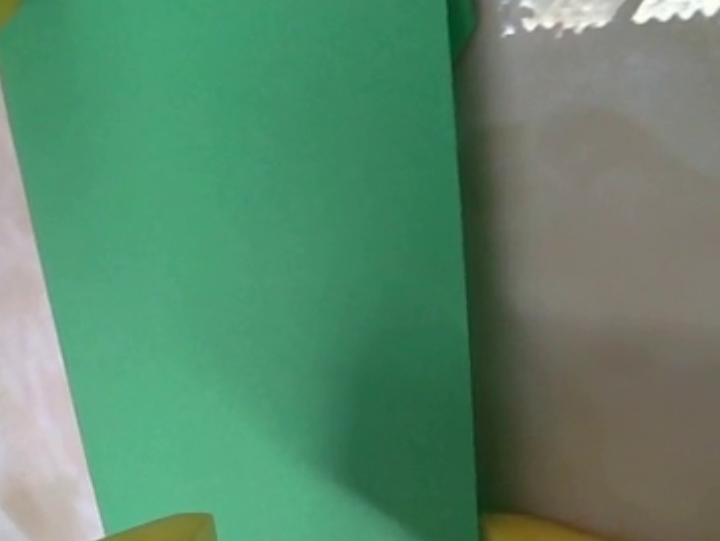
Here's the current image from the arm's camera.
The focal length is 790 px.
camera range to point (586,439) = 83 millimeters
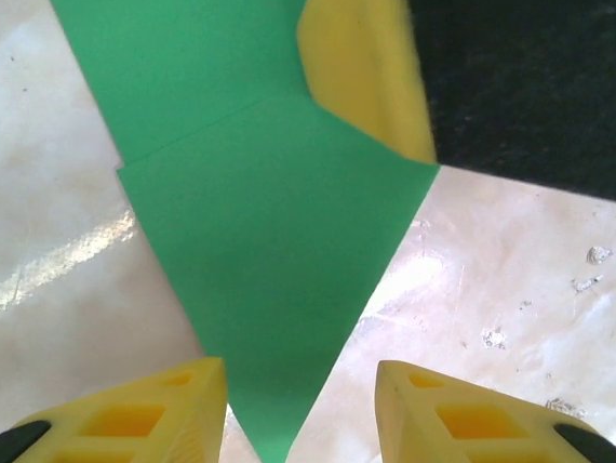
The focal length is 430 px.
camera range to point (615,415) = 157 millimeters
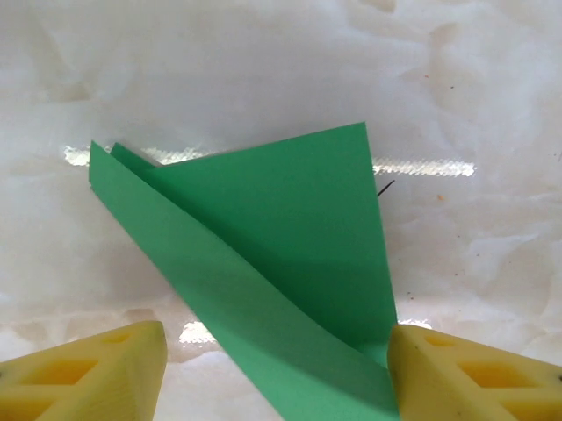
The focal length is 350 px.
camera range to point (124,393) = 71 millimeters
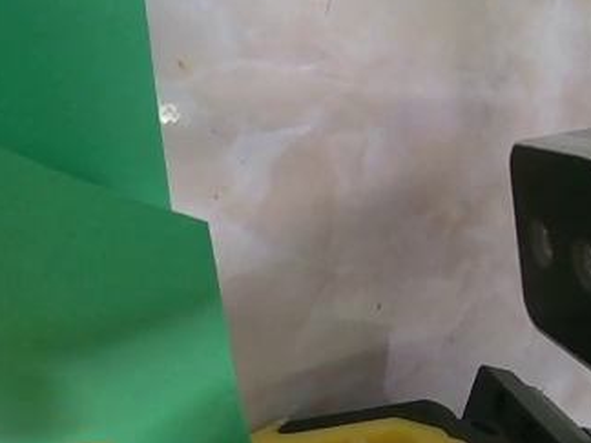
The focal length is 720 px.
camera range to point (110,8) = 116 millimeters
